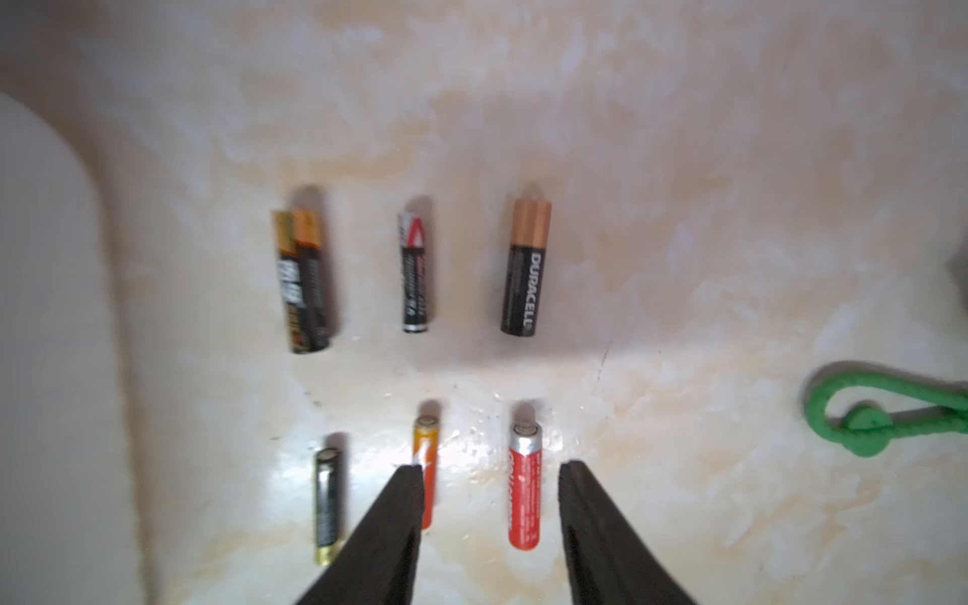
From the end effector fingertips to the black-and-copper battery at (532,210) it is 3 in.
Measured left/right from the fingertips, the orange-red battery at (428,425) sits 1 in left.
The distance from the fingertips to the red battery at (526,431) is 2 in.
